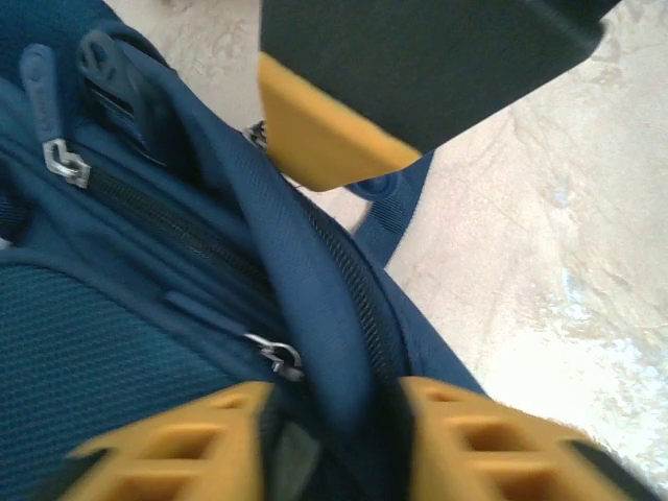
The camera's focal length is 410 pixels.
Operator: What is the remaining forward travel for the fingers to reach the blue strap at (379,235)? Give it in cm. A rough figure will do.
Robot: 13 centimetres from the fingertips.
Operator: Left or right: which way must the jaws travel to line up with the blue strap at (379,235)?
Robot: The blue strap at (379,235)? right.
